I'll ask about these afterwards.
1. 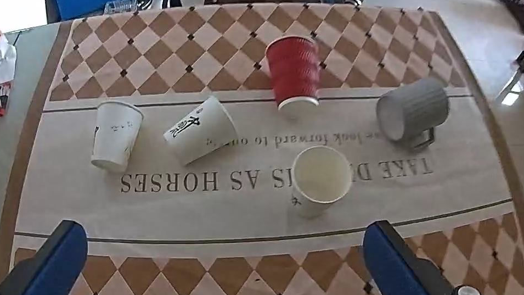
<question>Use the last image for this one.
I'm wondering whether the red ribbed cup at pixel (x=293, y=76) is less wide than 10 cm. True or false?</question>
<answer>True</answer>
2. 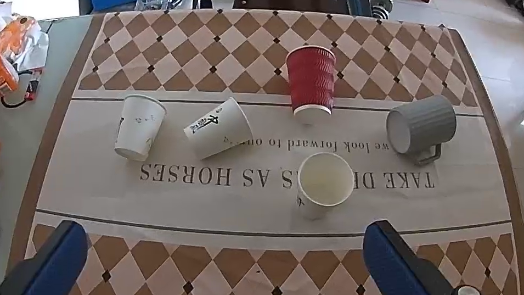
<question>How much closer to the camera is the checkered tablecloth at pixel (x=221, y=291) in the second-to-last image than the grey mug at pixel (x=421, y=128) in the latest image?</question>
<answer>7 cm</answer>
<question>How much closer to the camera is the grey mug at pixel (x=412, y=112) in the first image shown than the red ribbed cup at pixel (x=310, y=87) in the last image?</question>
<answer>7 cm</answer>
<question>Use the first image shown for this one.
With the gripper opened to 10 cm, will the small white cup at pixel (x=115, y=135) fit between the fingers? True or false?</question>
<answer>True</answer>
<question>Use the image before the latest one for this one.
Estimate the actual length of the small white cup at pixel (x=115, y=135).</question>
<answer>Approximately 10 cm</answer>
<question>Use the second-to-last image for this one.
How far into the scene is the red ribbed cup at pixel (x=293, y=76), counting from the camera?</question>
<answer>Approximately 50 cm</answer>
